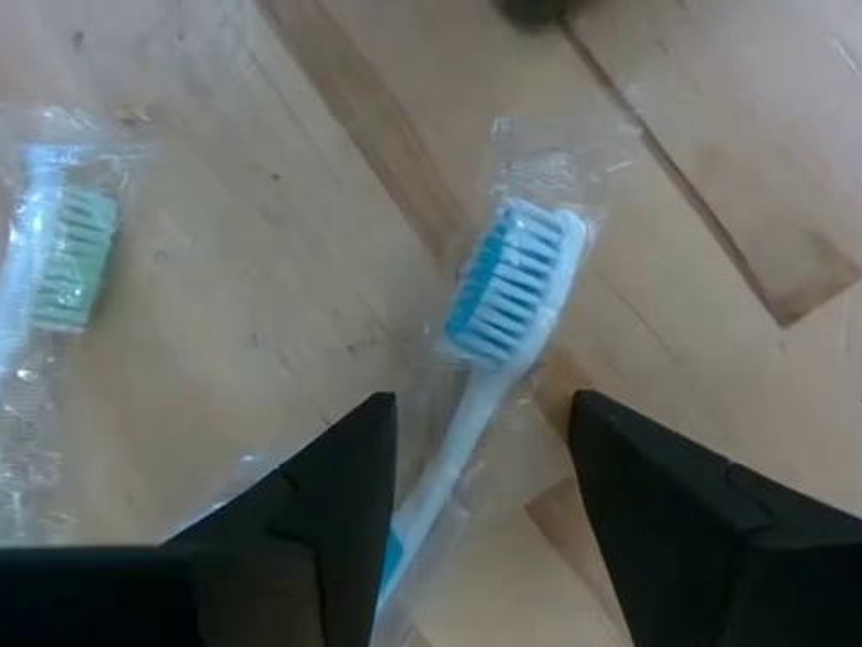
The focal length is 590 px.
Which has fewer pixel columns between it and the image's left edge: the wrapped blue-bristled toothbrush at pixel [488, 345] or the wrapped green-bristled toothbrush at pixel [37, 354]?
the wrapped green-bristled toothbrush
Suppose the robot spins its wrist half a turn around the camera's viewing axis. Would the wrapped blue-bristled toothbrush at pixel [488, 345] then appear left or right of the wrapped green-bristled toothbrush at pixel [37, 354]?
left
